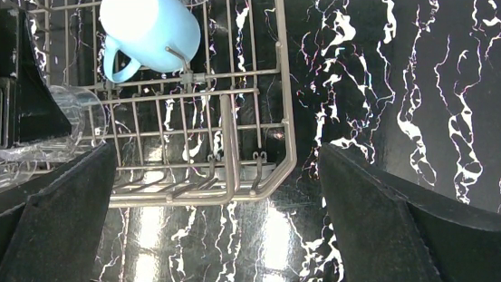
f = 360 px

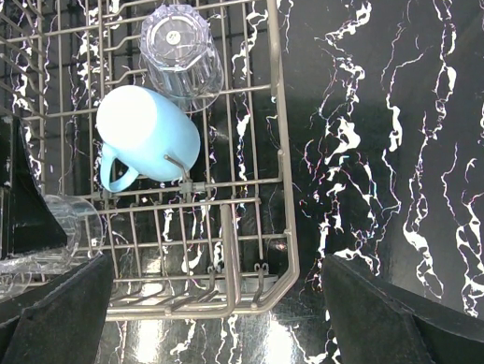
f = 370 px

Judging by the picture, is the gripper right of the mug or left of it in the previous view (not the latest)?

right

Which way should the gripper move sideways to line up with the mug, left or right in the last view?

left

